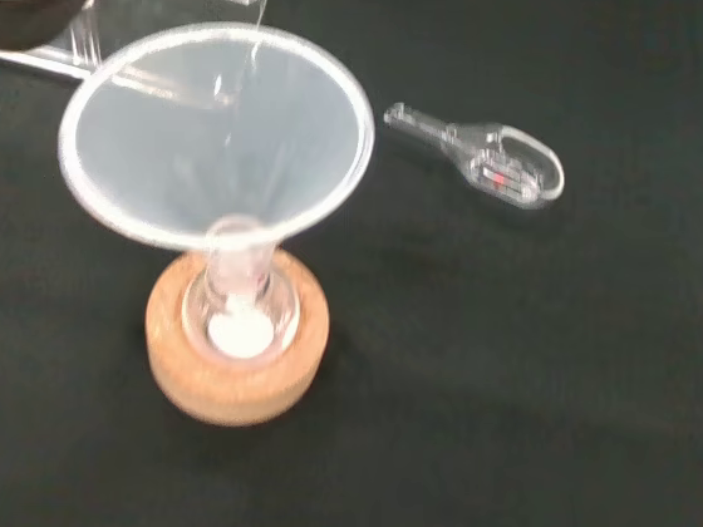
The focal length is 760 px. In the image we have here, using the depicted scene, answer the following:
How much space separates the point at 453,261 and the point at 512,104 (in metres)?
0.13

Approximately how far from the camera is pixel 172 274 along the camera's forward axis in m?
0.34

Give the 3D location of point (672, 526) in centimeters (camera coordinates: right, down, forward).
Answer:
(14.8, 12.2, 35.7)

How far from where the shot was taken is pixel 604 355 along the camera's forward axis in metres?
0.40

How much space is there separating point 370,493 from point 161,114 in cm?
18.5

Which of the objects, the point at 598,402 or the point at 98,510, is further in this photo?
the point at 598,402

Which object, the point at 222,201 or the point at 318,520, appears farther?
the point at 318,520

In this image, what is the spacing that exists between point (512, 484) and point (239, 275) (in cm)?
16.4

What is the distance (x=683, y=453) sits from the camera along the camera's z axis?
37.7 cm

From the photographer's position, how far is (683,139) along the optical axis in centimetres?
49.1

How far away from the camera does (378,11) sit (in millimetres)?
496

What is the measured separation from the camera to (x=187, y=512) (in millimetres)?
317

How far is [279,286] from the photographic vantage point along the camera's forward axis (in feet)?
1.06

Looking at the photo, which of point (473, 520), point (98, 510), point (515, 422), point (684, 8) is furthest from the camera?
point (684, 8)

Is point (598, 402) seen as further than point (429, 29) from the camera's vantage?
No

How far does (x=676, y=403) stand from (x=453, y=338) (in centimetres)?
11.7

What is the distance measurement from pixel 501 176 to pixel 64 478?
0.894ft

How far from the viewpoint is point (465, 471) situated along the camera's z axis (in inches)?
13.77

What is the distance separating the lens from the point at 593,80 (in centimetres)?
50.3

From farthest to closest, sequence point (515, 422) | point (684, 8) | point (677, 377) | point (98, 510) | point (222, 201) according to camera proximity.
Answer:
point (684, 8) → point (677, 377) → point (515, 422) → point (98, 510) → point (222, 201)

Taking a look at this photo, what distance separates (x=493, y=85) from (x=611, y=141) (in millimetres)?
80

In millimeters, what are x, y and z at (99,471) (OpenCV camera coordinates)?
(-104, 86, 318)

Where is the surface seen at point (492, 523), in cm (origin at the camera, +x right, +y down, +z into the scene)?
(6.2, 11.5, 34.0)
